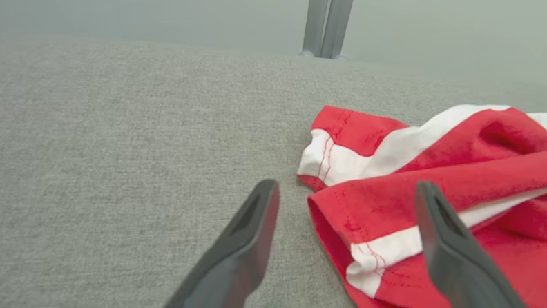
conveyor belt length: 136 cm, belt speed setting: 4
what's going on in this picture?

a gripper with two dark fingers is over a grey fabric-like surface, next to a crumpled red and white piece of cloth.

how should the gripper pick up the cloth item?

pinch a raised fold or edge gently and lift slowly so it doesn't slip or snag.

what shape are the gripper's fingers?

long with rounded tips

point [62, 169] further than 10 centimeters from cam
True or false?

true

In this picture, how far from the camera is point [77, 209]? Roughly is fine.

17 centimeters

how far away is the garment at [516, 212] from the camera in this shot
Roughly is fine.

14 centimeters

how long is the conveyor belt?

the conveyor belt is 136 cm long.

